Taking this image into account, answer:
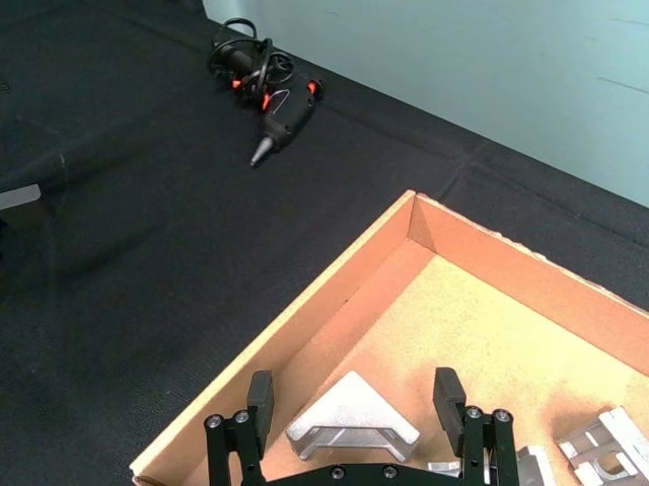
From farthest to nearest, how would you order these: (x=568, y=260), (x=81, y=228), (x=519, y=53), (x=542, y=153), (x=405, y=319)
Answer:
(x=542, y=153) > (x=519, y=53) > (x=81, y=228) > (x=568, y=260) > (x=405, y=319)

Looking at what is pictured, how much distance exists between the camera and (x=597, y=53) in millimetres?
478

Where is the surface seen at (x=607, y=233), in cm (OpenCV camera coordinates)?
(19.7, -0.7, 27.4)

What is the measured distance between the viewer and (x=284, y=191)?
11.97 inches

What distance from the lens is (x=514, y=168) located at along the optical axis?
31.4 centimetres

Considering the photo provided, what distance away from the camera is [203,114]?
0.366 meters

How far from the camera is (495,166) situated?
316mm

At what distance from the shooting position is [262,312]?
0.790ft

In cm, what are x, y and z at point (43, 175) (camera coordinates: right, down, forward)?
(-22.4, -5.5, 31.6)

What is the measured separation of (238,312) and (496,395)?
0.491ft

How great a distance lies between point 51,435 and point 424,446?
185mm

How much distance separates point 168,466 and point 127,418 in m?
0.051

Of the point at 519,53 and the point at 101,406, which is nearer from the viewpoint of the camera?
the point at 101,406

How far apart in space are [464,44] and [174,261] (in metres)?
0.537

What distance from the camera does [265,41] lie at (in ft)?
1.169

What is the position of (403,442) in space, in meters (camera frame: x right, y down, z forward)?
(0.033, 0.082, 0.163)

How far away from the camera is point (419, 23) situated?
0.610 m

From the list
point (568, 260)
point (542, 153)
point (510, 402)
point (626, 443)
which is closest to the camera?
point (626, 443)

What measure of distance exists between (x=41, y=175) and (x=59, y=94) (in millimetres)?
124

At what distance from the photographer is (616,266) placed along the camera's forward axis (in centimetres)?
25.7

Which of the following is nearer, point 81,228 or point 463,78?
point 81,228

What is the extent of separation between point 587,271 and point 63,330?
326 millimetres
